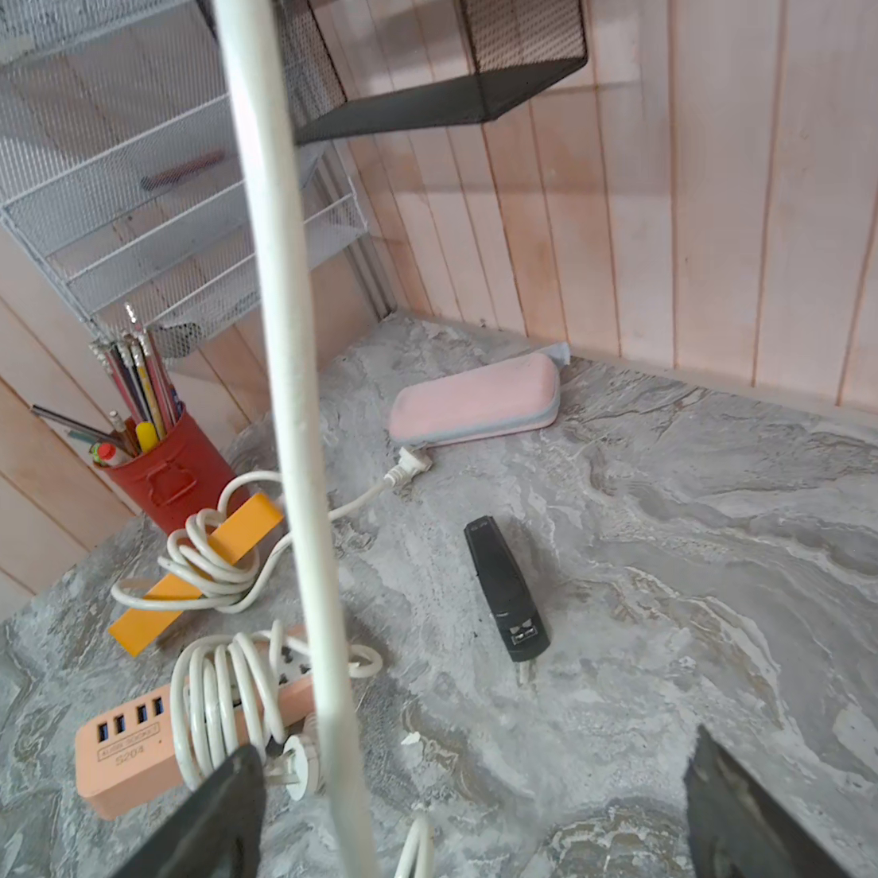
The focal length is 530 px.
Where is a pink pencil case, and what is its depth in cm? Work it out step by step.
Position in the image: (497, 399)
Opposite edges: (389, 429), (557, 384)
Span in pixels = sqrt((557 - 389)**2 + (429 - 384)**2) = 174 px
Physical span ~ 17.0 cm
Distance = focal length * physical span / span in pixels = 530 * 17.0 / 174 = 51.8 cm
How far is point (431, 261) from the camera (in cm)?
72.2
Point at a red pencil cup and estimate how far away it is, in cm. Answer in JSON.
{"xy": [173, 479], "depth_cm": 51.1}
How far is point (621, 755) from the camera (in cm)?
30.3
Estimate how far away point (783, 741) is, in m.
0.283
